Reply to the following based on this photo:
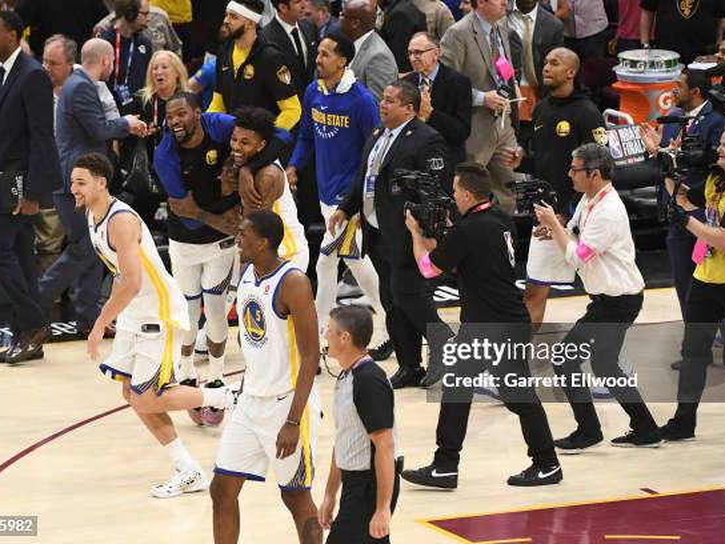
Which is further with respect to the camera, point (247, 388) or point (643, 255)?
point (643, 255)

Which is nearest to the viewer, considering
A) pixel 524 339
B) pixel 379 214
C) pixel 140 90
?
pixel 524 339

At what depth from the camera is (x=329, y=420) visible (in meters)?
19.5

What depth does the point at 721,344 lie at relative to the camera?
22461 millimetres

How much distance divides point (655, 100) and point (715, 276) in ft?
35.1

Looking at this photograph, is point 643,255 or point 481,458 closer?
point 481,458

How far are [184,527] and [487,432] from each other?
3.73 m

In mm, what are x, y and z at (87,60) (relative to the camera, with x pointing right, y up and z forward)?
(-1949, 1496, 22713)

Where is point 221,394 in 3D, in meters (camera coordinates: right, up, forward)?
(-0.73, -0.64, 16.70)

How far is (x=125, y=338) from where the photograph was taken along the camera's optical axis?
16.6m

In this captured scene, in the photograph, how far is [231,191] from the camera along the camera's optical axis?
19.5m

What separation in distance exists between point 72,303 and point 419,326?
5.45 metres

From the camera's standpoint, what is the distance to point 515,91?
25363 mm

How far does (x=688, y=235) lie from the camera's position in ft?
68.8

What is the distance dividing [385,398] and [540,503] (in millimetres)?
3719

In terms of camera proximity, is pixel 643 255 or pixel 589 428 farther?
pixel 643 255

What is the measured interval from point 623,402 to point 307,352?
4.86 m

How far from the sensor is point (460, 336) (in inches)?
666

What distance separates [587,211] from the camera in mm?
17941

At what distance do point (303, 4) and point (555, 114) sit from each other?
405cm

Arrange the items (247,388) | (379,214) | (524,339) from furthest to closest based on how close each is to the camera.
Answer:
1. (379,214)
2. (524,339)
3. (247,388)

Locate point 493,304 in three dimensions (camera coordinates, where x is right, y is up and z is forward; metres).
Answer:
(0.68, -0.17, 16.50)

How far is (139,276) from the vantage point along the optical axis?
634 inches
